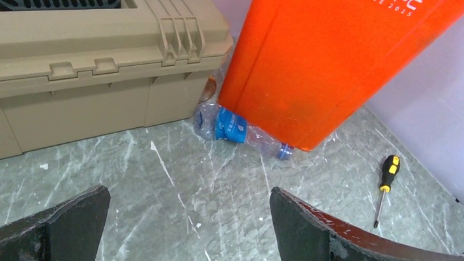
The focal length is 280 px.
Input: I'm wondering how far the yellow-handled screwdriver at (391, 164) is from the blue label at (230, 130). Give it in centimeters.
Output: Looks like 37.7 cm.
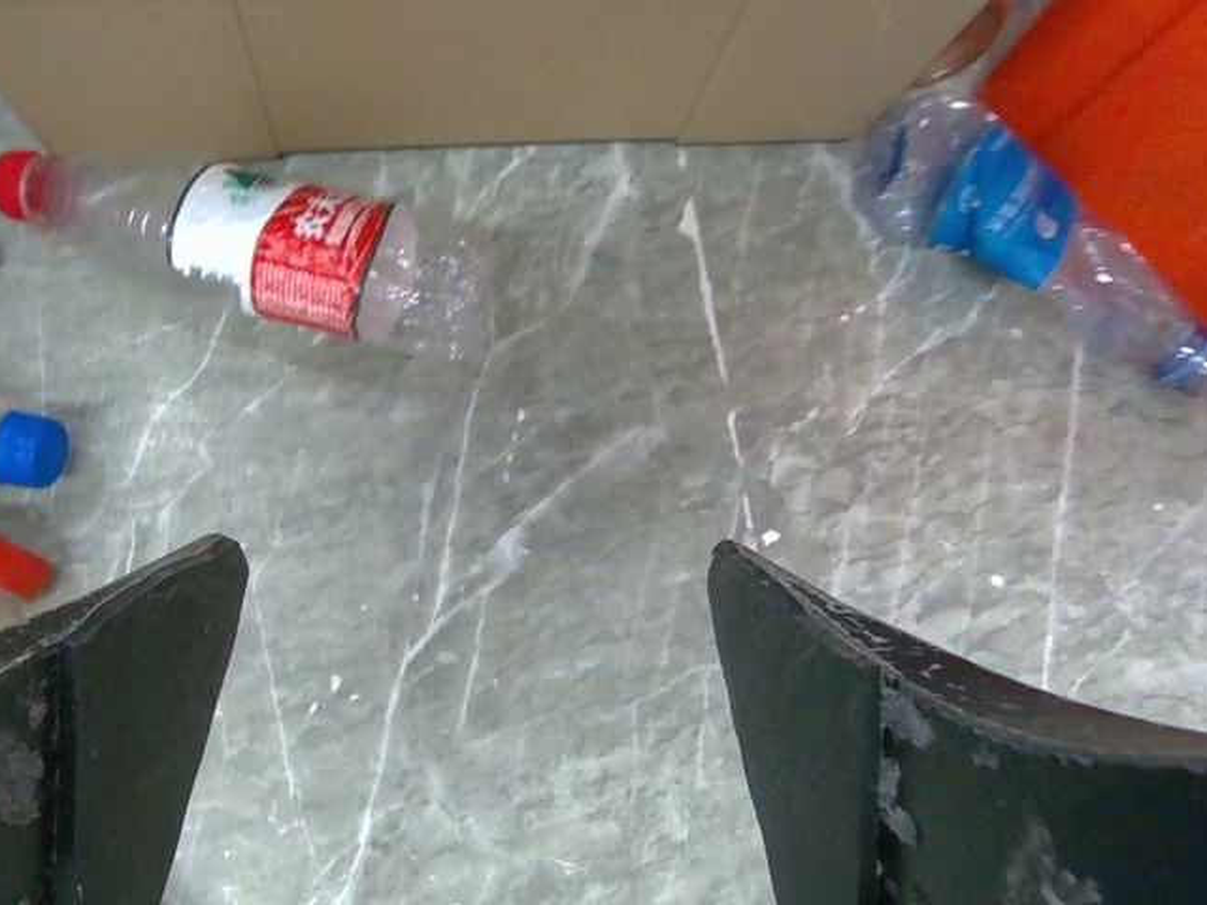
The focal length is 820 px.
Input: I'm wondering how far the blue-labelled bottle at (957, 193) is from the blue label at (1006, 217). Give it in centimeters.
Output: Looks like 2.5 cm.
